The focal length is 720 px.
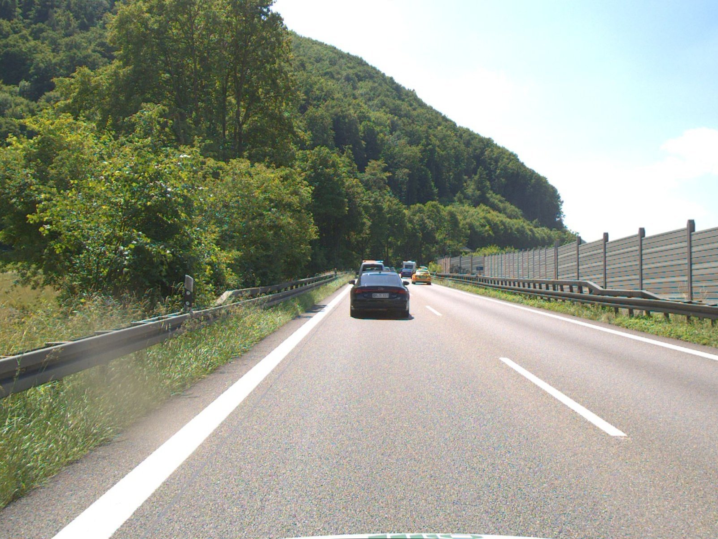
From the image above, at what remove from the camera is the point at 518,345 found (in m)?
14.9

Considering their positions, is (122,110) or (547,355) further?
(122,110)

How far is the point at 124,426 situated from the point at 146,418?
0.37 metres

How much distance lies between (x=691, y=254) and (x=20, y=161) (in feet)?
62.4

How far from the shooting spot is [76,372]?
7052 millimetres

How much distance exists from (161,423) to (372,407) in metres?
2.25

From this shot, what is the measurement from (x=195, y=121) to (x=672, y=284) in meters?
18.9

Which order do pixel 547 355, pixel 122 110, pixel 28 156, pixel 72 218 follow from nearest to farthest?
pixel 547 355 → pixel 72 218 → pixel 28 156 → pixel 122 110

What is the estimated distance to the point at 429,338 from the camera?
15.9m

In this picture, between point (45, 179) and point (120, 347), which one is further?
point (45, 179)

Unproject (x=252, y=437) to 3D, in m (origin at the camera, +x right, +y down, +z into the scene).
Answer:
(-0.96, 1.44, 6.56)

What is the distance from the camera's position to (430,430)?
6.86m

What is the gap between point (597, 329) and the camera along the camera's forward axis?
19174mm

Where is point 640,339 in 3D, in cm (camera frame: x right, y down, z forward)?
(637, 151, 1616)

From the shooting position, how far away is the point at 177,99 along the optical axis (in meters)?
30.2

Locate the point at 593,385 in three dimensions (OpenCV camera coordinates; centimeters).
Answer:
(314, 147, 960)

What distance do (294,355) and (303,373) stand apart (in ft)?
7.43

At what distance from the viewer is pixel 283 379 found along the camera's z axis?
33.1 ft

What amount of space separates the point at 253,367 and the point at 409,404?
3.71m

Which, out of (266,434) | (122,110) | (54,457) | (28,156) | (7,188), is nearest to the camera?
(54,457)

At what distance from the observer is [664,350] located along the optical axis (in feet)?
45.6

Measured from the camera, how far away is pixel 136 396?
7.35 meters

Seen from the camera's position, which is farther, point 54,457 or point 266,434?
point 266,434
